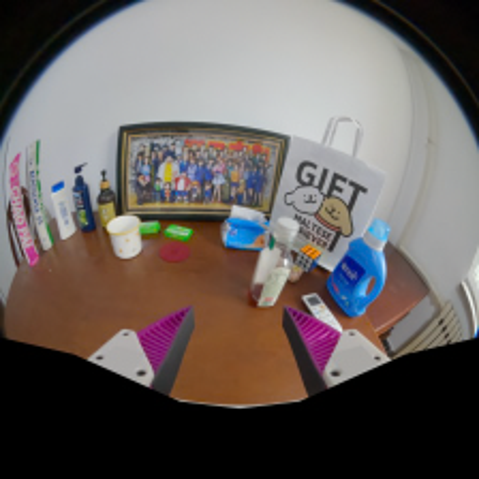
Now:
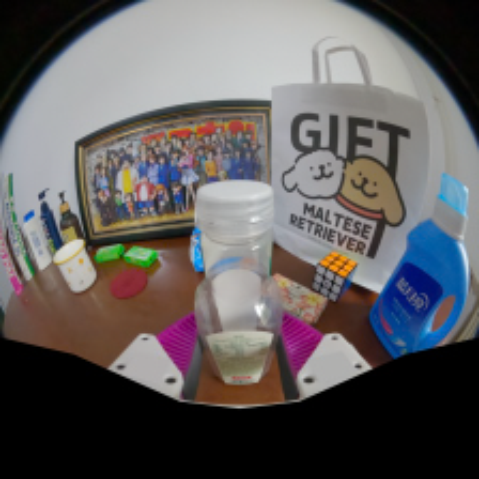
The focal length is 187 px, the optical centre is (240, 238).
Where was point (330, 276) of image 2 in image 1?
[305, 258]
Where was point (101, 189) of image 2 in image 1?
[142, 174]
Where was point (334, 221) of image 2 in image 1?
[311, 227]
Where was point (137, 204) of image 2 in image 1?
[174, 192]
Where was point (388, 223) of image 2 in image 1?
[342, 234]
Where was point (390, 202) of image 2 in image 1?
[345, 224]
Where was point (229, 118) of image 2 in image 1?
[253, 142]
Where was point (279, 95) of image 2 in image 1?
[296, 143]
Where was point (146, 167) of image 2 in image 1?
[186, 165]
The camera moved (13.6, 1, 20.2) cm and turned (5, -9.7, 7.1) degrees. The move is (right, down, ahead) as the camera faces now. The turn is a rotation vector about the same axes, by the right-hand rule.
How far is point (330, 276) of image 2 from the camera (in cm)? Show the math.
Match in image 1: (305, 258)
Lens distortion: too large to triangulate
Depth by eye ≈ 25.8 cm
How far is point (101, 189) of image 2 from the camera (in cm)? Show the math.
Match in image 1: (142, 174)
Lens distortion: too large to triangulate
Depth by eye ≈ 40.5 cm
